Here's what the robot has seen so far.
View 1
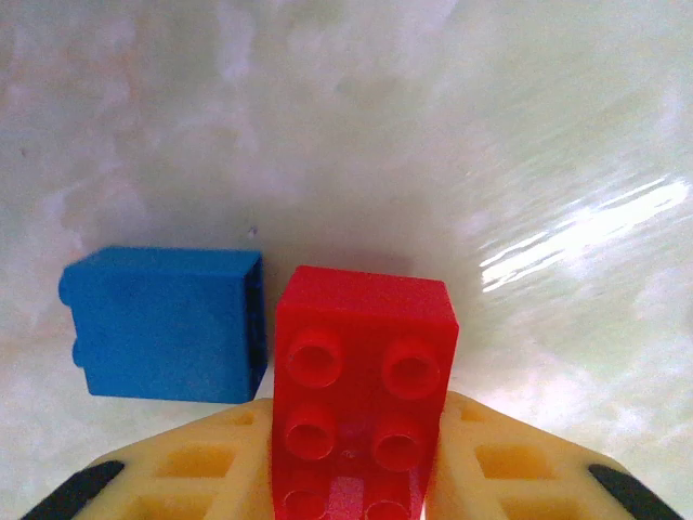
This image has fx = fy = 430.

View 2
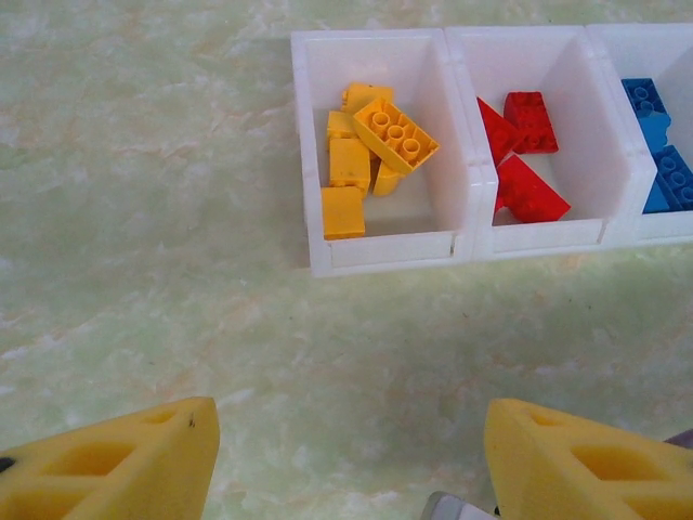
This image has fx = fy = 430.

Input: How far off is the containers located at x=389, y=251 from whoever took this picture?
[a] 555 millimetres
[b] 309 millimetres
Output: [b] 309 millimetres
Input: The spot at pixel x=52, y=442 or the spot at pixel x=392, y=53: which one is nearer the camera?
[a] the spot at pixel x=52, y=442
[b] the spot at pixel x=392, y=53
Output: [a] the spot at pixel x=52, y=442
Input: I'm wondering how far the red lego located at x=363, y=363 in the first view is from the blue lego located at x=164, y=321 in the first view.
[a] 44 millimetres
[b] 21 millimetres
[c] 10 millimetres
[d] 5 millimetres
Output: [a] 44 millimetres
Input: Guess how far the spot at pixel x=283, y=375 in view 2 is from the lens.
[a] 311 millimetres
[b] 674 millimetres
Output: [a] 311 millimetres
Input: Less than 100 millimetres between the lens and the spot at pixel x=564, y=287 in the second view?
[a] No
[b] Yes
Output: [a] No
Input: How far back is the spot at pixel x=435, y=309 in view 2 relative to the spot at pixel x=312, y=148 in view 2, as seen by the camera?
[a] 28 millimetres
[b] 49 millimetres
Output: [b] 49 millimetres
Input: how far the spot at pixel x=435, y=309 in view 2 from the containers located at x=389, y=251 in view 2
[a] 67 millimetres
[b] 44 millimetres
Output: [a] 67 millimetres
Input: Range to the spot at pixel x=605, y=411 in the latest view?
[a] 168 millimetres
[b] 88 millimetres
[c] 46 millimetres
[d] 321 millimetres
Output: [d] 321 millimetres
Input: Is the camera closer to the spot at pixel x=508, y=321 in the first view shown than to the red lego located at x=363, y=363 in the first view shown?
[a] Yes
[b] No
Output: [b] No
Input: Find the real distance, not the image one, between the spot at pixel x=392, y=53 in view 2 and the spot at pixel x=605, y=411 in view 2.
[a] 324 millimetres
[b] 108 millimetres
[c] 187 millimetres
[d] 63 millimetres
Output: [a] 324 millimetres
